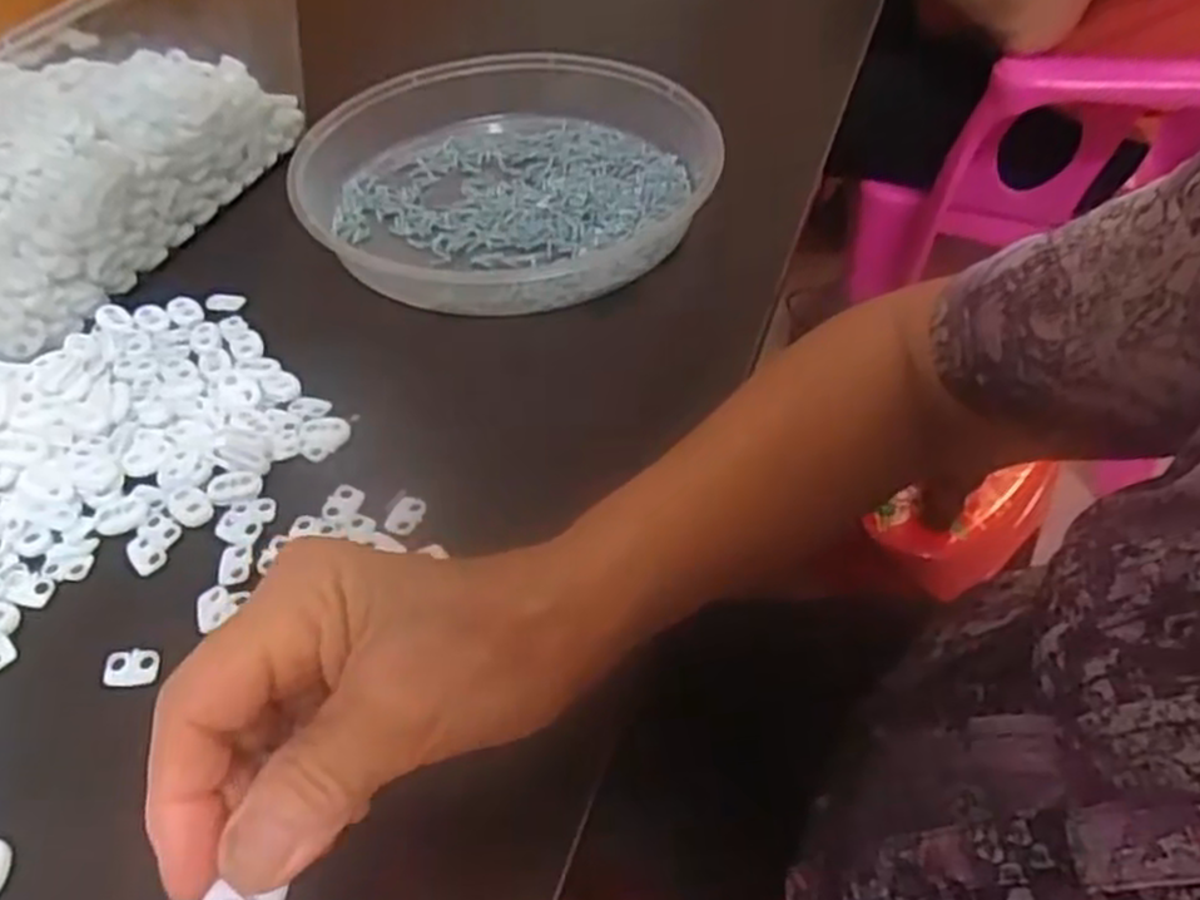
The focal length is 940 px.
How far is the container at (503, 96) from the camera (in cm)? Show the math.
Edges: (289, 206), (726, 151)
Actual size ~ 25.2 cm
Size in pixels = sqrt((726 - 289)**2 + (206 - 151)**2) = 440 px
Distance from the camera = focal length * actual size / size in pixels = 940 * 25.2 / 440 = 53.8 cm
